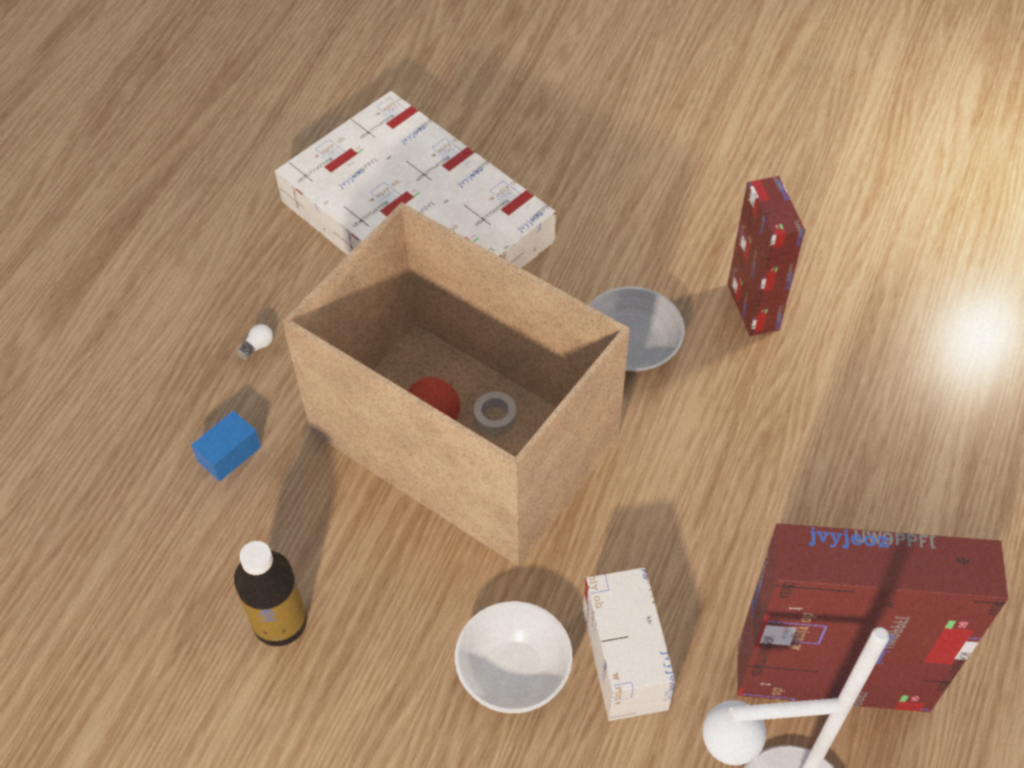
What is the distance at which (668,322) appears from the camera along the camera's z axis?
1.650 m

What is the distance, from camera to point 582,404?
4.552ft

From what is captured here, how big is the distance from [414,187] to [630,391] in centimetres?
38.6

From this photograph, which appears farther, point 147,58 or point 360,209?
point 147,58

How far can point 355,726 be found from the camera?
4.553 ft

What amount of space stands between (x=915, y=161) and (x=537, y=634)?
857 millimetres

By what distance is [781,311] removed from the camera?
162.7cm

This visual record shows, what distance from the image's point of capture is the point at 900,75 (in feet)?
6.257

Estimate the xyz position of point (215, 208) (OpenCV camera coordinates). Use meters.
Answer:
(-0.391, -0.232, 1.784)

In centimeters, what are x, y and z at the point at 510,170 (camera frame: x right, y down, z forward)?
(-0.2, -28.7, 181.5)

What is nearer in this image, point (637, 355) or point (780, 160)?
point (637, 355)

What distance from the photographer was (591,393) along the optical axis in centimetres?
139.5

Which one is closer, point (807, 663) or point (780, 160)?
point (807, 663)

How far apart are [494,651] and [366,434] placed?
0.274 metres

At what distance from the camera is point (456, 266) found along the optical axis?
1508mm

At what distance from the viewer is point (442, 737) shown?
1380mm

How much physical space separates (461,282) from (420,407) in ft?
0.753

